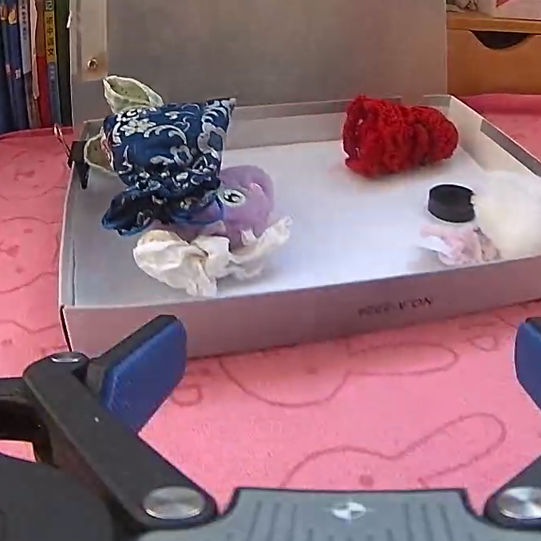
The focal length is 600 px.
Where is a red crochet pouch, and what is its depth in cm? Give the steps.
Pixel: (397, 136)
Endpoints: (341, 134), (456, 149)
Size in the image = sqrt((456 - 341)^2 + (149 - 134)^2) = 116 px
Real size: about 8.6 cm
Depth = focal length * real size / size in the image = 600 * 8.6 / 116 = 44.5 cm
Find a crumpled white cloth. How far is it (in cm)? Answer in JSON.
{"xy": [202, 256], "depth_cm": 27.6}
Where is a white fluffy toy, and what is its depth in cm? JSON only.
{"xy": [529, 216], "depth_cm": 30.3}
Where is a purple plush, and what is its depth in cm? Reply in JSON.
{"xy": [250, 204], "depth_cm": 31.5}
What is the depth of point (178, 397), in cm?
23.2
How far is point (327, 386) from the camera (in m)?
0.247
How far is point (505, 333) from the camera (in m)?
0.285
